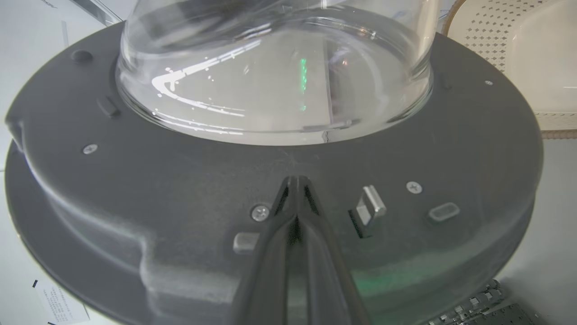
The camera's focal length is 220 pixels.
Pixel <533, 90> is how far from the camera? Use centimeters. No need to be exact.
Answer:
I'd say 35 cm.
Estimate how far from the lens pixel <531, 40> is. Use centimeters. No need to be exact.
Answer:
Somewhere near 31 cm.
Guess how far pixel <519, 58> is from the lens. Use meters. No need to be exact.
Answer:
The depth is 0.33 m.
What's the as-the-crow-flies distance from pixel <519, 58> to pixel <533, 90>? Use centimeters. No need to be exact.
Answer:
Around 6 cm.
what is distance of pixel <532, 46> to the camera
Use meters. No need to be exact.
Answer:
About 0.32 m from the camera.
